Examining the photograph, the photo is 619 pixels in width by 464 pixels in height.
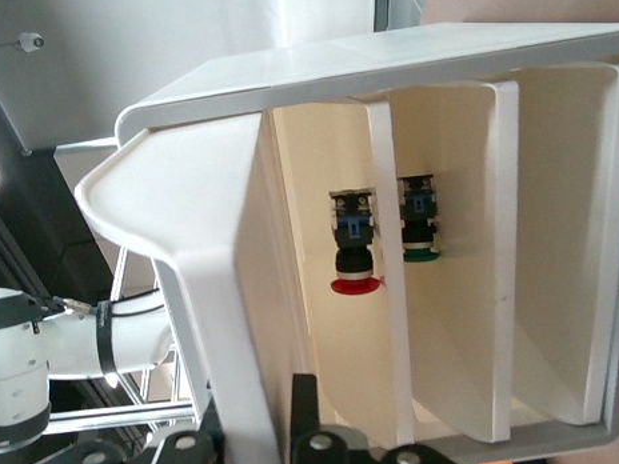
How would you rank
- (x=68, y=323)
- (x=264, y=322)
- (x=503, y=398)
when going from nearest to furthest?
(x=264, y=322) < (x=503, y=398) < (x=68, y=323)

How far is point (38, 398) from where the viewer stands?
527 millimetres

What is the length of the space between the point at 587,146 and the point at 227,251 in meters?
0.284

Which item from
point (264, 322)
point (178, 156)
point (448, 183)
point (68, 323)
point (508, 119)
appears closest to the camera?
point (264, 322)

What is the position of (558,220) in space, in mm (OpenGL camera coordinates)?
(168, 8, -353)

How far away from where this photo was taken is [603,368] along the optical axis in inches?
13.80

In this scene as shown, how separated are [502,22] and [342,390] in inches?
14.11

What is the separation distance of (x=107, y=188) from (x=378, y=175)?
16.3 cm

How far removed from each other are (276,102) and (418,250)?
25.1 centimetres

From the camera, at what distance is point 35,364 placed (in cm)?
52.5

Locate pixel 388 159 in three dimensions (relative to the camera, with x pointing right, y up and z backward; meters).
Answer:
(0.043, 0.040, -0.283)

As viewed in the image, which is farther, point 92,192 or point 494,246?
point 494,246

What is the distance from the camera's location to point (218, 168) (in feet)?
0.563

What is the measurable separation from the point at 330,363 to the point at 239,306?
31.9 centimetres

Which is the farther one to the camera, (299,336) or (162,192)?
(299,336)

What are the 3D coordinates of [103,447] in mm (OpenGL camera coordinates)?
(-44, -46, -110)

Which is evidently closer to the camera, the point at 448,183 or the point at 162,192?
the point at 162,192

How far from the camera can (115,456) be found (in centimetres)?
11.0

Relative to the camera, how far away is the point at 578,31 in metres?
0.279

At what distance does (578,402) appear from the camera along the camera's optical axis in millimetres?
371

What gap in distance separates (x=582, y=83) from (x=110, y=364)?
534 mm

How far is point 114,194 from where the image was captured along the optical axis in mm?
156

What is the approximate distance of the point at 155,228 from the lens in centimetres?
12.4
